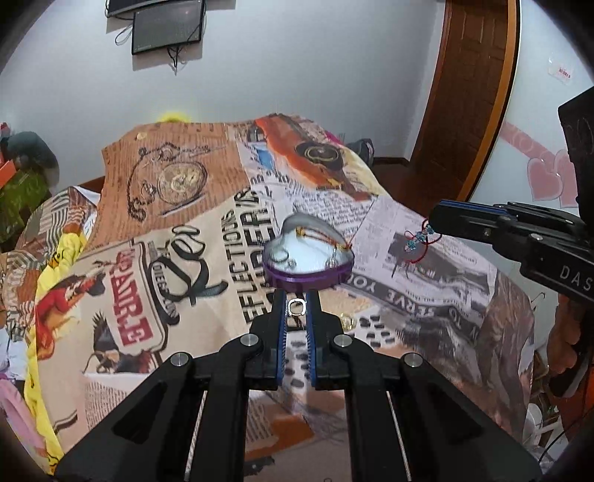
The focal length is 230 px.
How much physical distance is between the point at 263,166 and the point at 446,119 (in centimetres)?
183.9

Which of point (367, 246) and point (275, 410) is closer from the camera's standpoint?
point (275, 410)

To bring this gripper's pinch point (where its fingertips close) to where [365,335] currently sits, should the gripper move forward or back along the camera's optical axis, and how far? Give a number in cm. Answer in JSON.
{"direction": "forward", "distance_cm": 7.3}

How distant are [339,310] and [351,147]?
5.104 ft

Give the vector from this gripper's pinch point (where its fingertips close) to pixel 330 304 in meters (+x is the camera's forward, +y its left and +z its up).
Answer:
(0.104, -0.035, -0.035)

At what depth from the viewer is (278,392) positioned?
5.92 inches

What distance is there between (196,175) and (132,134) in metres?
0.268

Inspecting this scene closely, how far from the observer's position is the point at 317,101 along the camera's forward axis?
137.5 centimetres

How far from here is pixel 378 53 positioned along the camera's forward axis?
120.8 centimetres

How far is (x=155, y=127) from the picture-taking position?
54.1cm

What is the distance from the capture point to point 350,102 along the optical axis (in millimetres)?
1464

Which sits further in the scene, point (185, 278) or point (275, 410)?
point (185, 278)

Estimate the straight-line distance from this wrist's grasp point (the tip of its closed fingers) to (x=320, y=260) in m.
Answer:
0.121

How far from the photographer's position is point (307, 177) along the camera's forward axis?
1.990 ft

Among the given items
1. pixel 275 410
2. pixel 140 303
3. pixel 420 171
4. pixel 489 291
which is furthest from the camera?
pixel 420 171

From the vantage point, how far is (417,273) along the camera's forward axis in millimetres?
266

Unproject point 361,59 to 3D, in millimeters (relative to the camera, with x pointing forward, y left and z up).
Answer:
(1216, -457, 1298)

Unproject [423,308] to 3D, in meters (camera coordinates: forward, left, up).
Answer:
(0.225, -0.145, -0.079)

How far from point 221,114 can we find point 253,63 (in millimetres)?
377

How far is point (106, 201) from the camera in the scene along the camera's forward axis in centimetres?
42.1

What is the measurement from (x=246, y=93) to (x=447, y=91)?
1.648m

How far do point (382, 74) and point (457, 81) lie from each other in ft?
2.242

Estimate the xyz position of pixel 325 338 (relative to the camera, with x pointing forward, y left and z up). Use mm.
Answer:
(84, -11, -40)

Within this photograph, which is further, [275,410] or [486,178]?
[486,178]

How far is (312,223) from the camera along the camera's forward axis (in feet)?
0.944

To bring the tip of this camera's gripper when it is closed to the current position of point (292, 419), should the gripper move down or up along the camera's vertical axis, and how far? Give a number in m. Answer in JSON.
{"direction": "down", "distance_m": 0.101}

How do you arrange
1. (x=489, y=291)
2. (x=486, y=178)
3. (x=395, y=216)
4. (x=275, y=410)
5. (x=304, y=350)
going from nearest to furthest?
(x=275, y=410), (x=304, y=350), (x=489, y=291), (x=395, y=216), (x=486, y=178)
